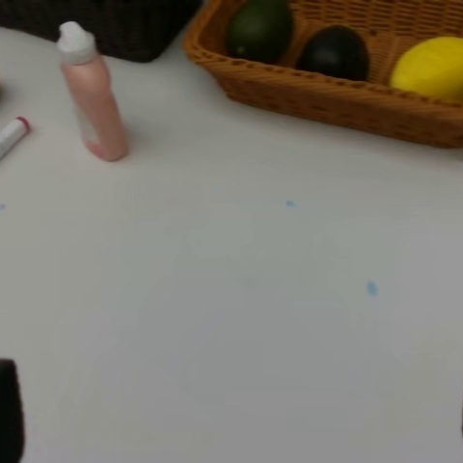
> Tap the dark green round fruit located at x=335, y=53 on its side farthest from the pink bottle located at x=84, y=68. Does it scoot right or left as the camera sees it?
left
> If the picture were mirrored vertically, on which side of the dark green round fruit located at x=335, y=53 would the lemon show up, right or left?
right
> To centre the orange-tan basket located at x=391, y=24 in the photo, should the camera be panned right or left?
right
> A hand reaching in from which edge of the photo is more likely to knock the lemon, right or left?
right
